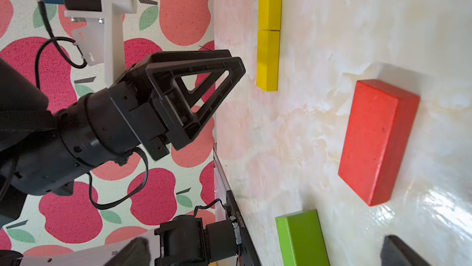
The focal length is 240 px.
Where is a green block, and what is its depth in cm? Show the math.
Position in the image: (302, 246)
Opposite edges: (283, 263), (327, 253)
Size in pixels = √((327 - 283)² + (263 - 253)²) = 45 px
Real size ≈ 3.8 cm
Distance from the camera = focal length × real size / size in pixels = 240 × 3.8 / 45 = 20.3 cm
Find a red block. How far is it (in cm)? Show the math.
Position in the image: (384, 107)
Opposite edges: (358, 194), (390, 85)
Size in pixels = √((390 - 358)² + (194 - 85)²) = 114 px
Real size ≈ 6.0 cm
Distance from the camera = focal length × real size / size in pixels = 240 × 6.0 / 114 = 12.6 cm
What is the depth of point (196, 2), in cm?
64.4
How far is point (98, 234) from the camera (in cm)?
71.5
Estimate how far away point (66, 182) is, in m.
0.24
